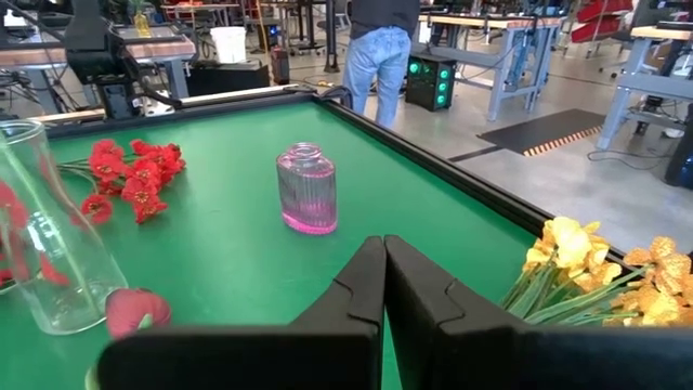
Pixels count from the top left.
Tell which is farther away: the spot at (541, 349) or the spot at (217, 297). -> I think the spot at (217, 297).
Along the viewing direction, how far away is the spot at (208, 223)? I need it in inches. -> I'd say 14.5 in.
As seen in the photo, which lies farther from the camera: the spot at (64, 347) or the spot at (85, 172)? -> The spot at (85, 172) sits farther back.
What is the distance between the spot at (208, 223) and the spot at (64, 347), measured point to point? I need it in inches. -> Best guess: 6.2 in.
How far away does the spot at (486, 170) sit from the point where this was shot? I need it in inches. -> 95.1 in from the camera.
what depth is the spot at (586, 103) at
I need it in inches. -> Estimated at 144.4 in.
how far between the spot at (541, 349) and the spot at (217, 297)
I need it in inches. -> About 11.3 in, straight-line.
